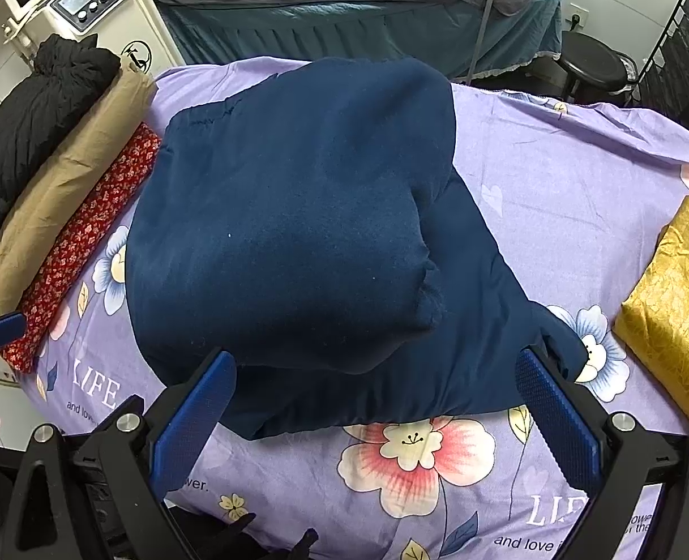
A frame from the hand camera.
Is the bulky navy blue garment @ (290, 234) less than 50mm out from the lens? nope
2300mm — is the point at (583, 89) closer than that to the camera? yep
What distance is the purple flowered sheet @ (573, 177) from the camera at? 431mm
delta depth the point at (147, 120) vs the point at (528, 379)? 508mm
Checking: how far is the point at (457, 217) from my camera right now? 333mm
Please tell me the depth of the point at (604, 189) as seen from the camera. 410mm
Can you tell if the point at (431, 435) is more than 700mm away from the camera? nope
